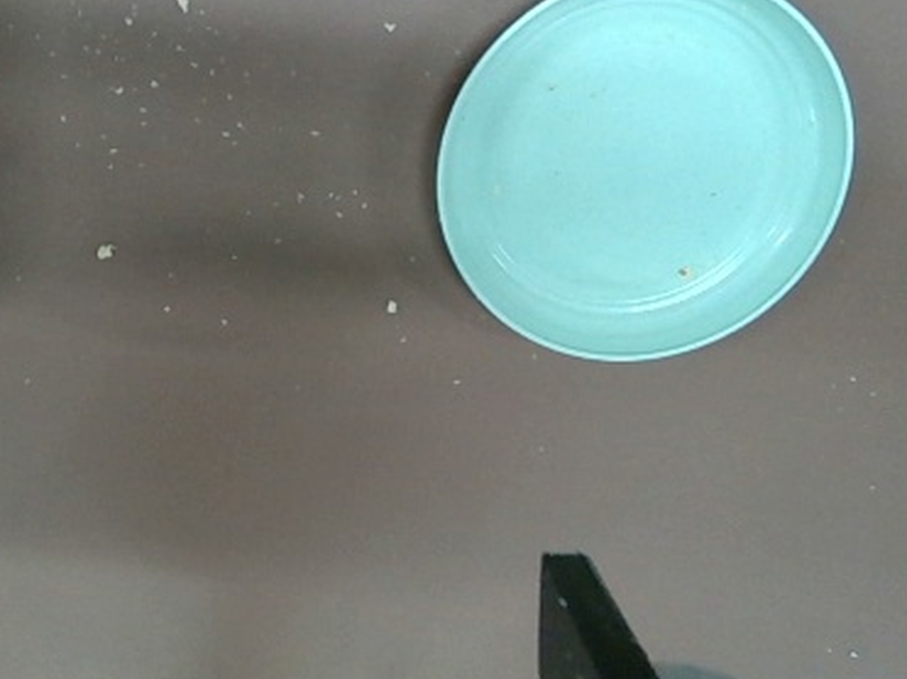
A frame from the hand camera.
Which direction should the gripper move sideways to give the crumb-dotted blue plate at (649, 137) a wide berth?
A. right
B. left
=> B.
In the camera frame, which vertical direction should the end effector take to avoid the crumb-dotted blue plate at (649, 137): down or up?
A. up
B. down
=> B.
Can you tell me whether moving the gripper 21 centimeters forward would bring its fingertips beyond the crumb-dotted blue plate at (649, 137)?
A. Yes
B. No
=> B.
